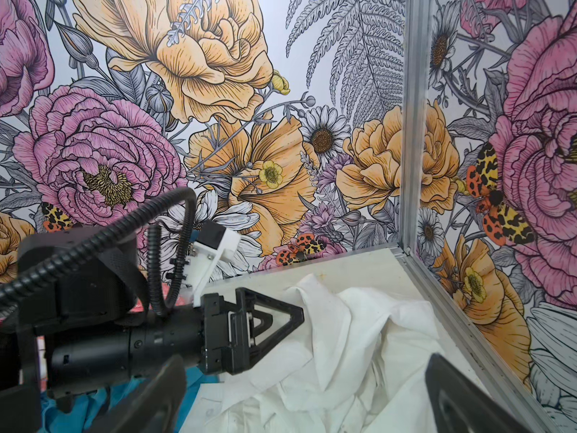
How far are the cloth at x=359, y=356 and pixel x=119, y=326 from each other? Measure in centimeters. Reply in plain English.
Answer:
That's roughly 27.3 cm.
